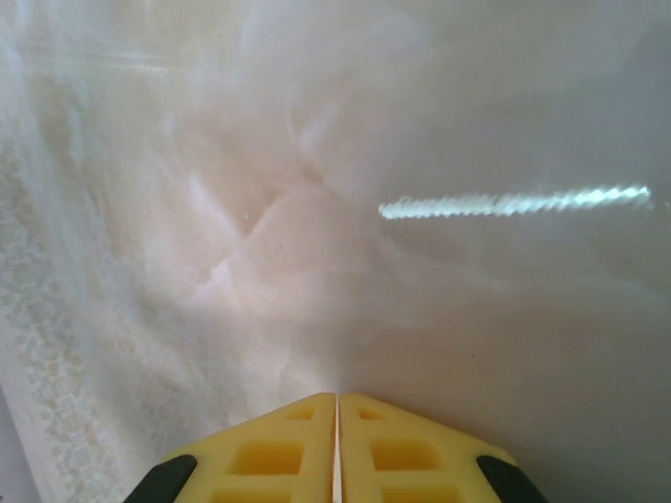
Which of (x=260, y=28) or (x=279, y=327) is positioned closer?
(x=260, y=28)

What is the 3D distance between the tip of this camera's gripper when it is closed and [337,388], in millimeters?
5

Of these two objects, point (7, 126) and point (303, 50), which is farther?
point (7, 126)

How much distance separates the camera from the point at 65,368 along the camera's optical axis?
0.256 meters

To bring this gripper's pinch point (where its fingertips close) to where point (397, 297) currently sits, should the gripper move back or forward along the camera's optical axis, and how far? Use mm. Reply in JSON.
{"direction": "back", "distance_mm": 18}

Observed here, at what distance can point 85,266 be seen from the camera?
0.182 metres

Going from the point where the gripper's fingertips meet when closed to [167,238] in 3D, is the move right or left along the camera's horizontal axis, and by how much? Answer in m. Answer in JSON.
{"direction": "left", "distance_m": 0.053}

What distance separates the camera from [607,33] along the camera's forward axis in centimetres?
4.7

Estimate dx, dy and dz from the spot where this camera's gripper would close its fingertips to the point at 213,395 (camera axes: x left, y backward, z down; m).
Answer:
(0.041, -0.041, 0.010)

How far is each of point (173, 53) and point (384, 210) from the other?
70 millimetres

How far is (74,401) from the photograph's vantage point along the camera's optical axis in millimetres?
265

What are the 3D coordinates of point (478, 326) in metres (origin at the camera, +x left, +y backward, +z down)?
(-0.023, -0.067, 0.011)

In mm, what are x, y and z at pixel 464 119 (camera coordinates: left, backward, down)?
(-19, -60, -20)

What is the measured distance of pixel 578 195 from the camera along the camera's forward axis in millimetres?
53

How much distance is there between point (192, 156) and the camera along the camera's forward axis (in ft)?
0.349

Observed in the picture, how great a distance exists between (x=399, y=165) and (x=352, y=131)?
1.1 cm

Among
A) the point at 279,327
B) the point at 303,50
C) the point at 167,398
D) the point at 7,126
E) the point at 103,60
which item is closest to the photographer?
the point at 303,50

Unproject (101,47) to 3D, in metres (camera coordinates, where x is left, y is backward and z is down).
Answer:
(0.071, -0.123, -0.063)

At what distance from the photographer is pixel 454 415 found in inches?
2.93

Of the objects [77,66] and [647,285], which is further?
[77,66]

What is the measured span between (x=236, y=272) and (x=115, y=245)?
0.242ft

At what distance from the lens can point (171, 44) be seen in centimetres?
10.0

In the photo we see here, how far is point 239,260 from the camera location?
0.344ft

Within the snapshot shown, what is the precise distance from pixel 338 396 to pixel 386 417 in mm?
14

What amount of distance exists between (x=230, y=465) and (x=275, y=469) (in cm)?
1.2

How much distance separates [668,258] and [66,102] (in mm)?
180

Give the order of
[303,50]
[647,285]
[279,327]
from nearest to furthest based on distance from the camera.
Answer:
1. [647,285]
2. [303,50]
3. [279,327]
